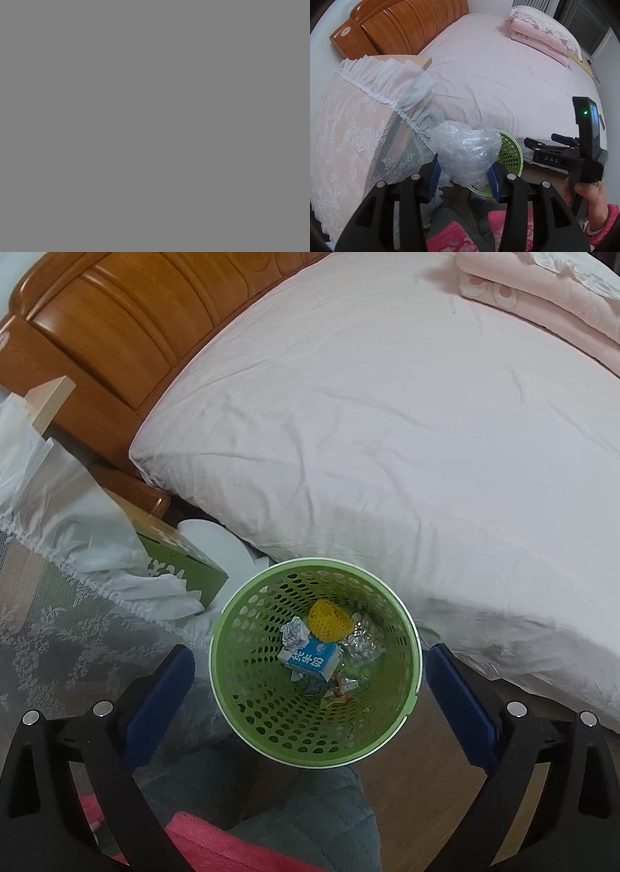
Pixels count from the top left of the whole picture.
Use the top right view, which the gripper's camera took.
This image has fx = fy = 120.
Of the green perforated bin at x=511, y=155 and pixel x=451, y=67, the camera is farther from pixel x=451, y=67.
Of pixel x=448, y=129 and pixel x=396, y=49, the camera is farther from pixel x=396, y=49.
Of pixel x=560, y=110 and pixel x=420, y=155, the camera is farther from pixel x=560, y=110.
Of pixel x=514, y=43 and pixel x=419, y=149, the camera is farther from pixel x=514, y=43.
